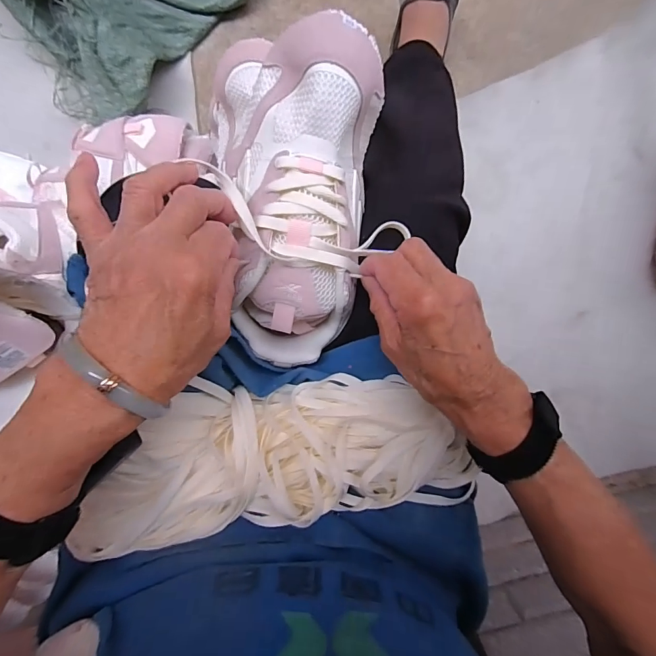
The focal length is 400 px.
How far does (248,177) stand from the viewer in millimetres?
288

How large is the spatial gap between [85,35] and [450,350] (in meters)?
0.633

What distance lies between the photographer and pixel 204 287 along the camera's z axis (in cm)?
20.5

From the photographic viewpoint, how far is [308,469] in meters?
0.308

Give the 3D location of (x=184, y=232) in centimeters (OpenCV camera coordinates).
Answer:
(-7.8, -5.1, 21.7)

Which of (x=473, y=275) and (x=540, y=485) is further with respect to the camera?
(x=473, y=275)

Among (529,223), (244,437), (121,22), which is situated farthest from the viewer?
(529,223)

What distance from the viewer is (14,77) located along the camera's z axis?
580mm

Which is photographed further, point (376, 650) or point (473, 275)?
point (473, 275)

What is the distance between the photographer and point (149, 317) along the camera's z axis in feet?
0.649

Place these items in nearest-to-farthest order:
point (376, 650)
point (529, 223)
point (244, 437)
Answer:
point (376, 650), point (244, 437), point (529, 223)

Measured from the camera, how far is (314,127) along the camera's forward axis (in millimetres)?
265

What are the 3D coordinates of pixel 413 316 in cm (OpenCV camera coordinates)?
(5.1, -0.7, 24.2)

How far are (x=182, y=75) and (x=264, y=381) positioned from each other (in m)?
0.550

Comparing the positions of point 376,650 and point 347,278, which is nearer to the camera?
point 376,650

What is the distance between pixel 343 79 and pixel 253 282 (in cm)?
14.4

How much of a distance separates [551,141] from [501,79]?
135 mm

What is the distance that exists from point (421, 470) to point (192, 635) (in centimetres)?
18.6

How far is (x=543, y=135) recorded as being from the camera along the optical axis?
68.8cm

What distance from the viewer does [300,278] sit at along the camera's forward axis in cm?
28.7

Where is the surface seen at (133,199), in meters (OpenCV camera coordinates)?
(-0.100, -0.066, 0.206)

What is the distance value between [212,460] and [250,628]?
11.2 cm

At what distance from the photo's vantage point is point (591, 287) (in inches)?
29.92
